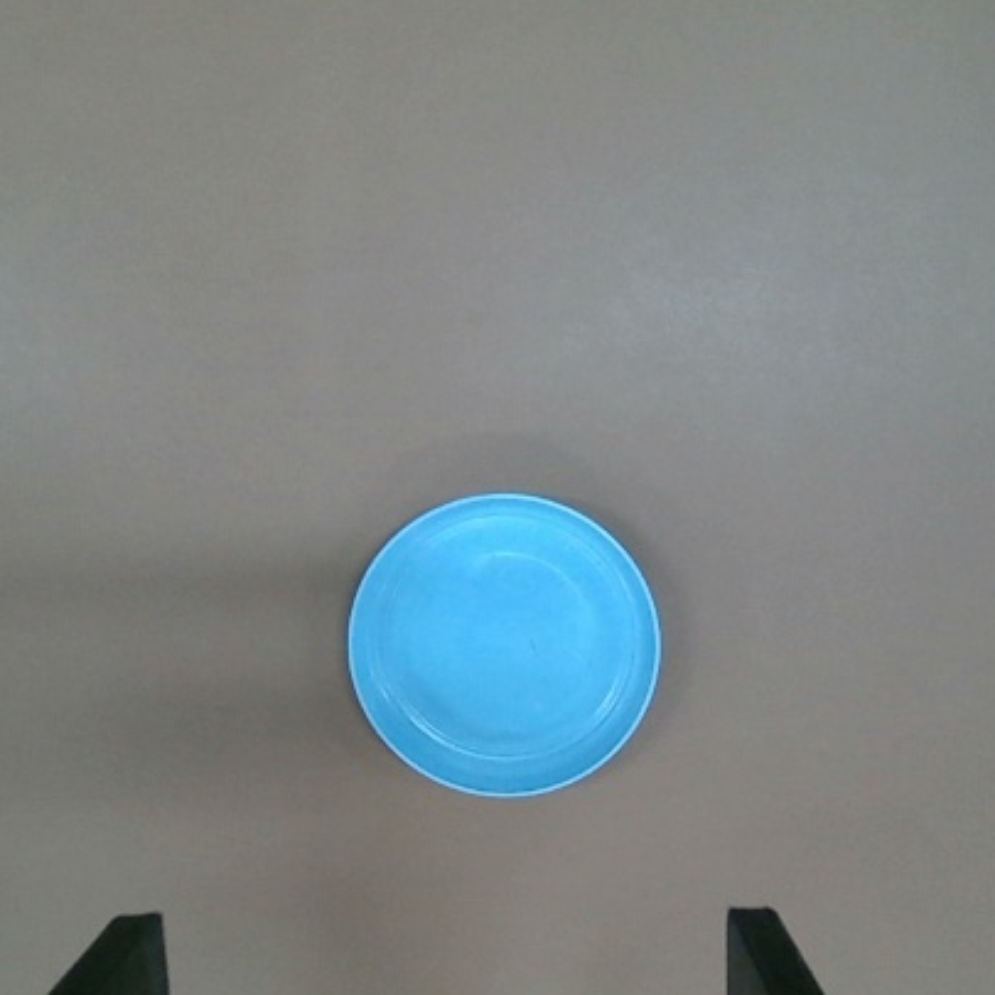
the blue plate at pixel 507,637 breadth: 0.197 meters
